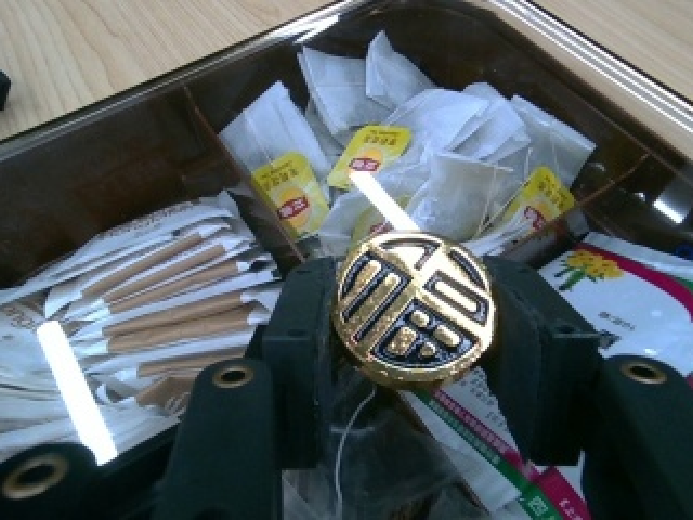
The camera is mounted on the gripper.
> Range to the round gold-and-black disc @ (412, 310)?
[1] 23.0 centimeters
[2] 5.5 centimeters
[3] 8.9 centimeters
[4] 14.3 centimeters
[3] 8.9 centimeters
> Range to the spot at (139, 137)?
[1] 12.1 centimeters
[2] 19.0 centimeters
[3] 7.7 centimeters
[2] 19.0 centimeters
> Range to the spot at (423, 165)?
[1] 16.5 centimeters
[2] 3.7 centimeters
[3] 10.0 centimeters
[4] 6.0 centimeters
[1] 16.5 centimeters
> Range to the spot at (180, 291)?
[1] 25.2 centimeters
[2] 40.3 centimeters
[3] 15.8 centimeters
[3] 15.8 centimeters
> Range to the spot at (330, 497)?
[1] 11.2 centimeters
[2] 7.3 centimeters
[1] 11.2 centimeters
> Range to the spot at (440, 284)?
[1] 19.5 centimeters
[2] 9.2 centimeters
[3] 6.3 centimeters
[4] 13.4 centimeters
[2] 9.2 centimeters
